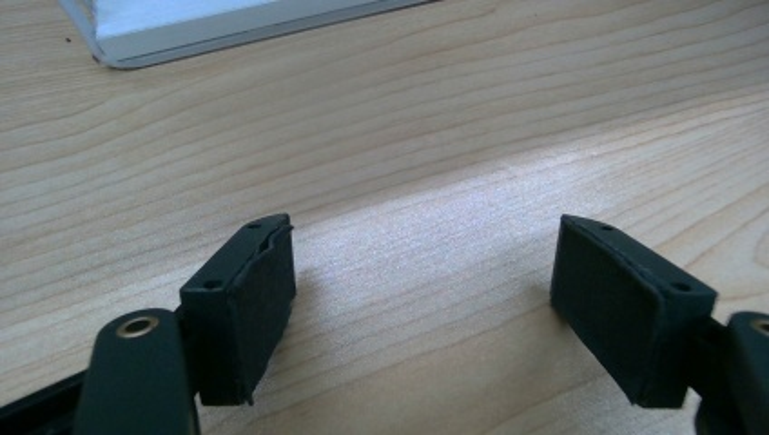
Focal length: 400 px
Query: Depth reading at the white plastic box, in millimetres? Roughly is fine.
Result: 135mm.
